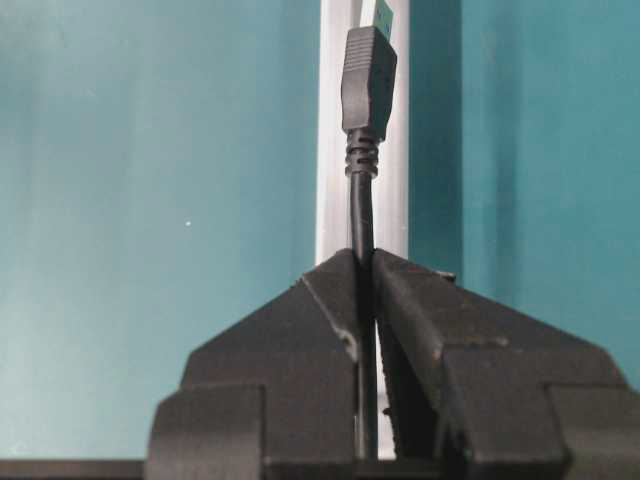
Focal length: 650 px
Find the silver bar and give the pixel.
(330, 150)
